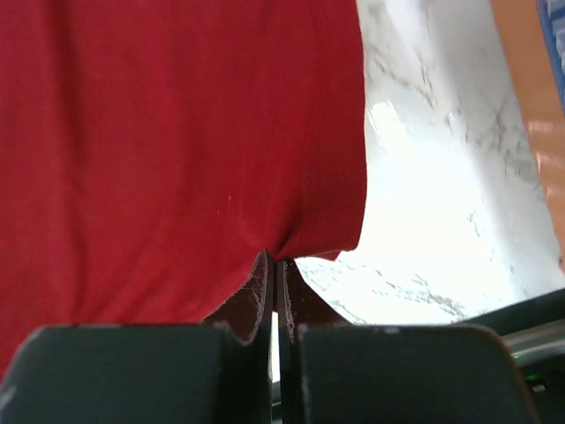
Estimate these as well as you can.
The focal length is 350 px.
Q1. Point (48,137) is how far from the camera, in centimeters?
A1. 24.8 cm

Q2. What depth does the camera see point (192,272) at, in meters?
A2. 0.258 m

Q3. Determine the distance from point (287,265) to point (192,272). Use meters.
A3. 0.153 m

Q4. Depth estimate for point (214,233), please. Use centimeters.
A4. 24.8 cm

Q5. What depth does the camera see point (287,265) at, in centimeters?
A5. 12.3 cm

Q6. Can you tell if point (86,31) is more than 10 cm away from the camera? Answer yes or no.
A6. yes

